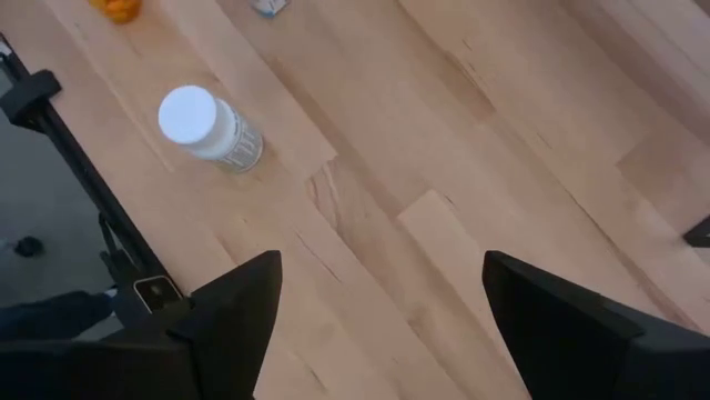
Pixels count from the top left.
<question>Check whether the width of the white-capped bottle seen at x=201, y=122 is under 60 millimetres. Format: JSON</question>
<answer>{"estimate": true}</answer>
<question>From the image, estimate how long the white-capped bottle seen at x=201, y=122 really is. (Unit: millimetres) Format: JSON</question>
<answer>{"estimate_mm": 95}</answer>
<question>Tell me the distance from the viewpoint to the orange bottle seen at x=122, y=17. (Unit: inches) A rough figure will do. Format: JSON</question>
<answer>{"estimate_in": 14}</answer>
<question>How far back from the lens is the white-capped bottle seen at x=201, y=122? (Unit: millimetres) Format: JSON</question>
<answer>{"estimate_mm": 252}</answer>
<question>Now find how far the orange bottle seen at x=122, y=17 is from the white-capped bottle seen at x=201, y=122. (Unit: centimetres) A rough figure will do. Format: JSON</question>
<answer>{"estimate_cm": 21}</answer>
